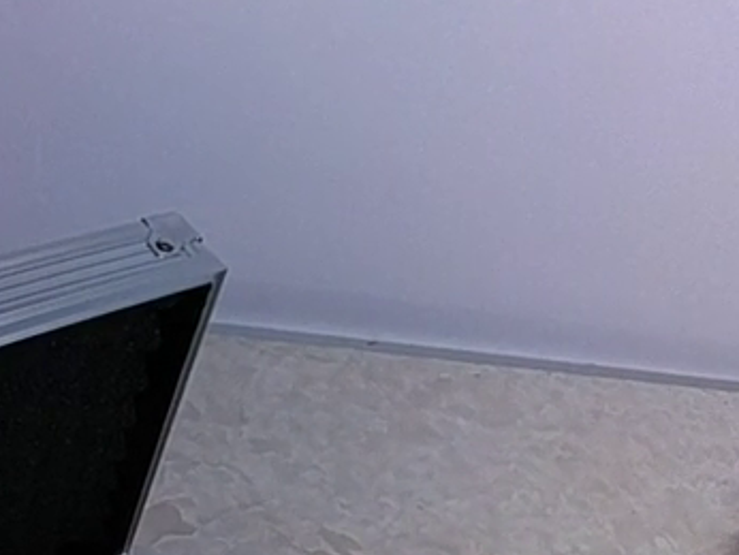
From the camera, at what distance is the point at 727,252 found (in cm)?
70.3

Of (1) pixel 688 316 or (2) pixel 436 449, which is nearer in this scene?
(2) pixel 436 449

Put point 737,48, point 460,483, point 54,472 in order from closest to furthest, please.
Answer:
point 54,472 < point 460,483 < point 737,48

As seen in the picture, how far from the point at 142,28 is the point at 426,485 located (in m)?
0.37

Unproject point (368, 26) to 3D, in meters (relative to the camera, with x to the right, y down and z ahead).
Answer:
(0.001, -0.177, 0.516)

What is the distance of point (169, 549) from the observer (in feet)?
1.34

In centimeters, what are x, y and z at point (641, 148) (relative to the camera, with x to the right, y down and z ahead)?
(23.4, -11.3, 61.7)

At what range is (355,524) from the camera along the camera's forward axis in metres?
0.47

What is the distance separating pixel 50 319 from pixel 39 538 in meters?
0.17

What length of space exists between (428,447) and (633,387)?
0.27 meters

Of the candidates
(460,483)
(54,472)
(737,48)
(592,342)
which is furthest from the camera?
(592,342)

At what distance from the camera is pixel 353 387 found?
1.926 ft

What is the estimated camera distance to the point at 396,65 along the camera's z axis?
535 mm

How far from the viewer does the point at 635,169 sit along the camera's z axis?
2.054 ft

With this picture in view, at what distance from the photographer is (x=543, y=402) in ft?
2.12

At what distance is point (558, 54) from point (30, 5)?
384 millimetres

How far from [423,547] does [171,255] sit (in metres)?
0.32

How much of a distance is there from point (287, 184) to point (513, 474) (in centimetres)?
28.0

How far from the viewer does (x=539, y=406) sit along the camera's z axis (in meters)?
0.64

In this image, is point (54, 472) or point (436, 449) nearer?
point (54, 472)

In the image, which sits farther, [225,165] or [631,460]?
[631,460]

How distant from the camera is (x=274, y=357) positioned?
58.9 centimetres

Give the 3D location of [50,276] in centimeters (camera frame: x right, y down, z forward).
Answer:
(-9.1, -0.1, 20.3)
